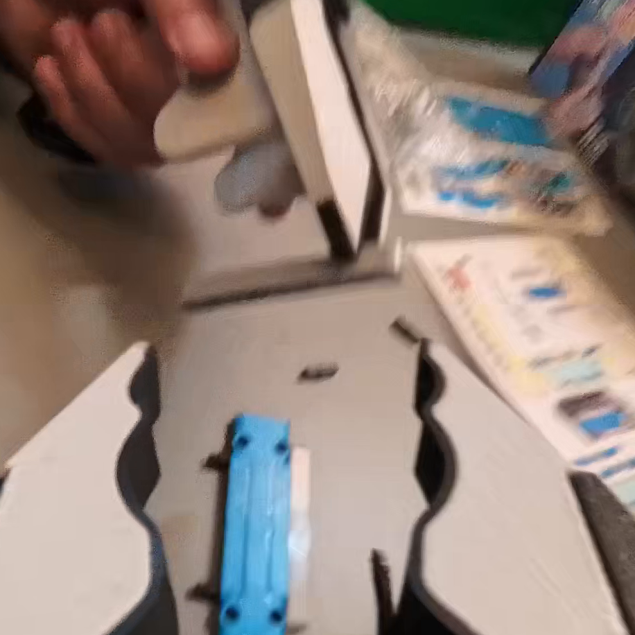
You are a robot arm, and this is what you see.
The z-distance from the camera to the spot at (556, 473) is 89 millimeters.
The estimated distance from the spot at (446, 503) to the spot at (444, 448) is 15 millimeters.
From the viewpoint of this photo, the spot at (373, 421) is 251 millimeters away.
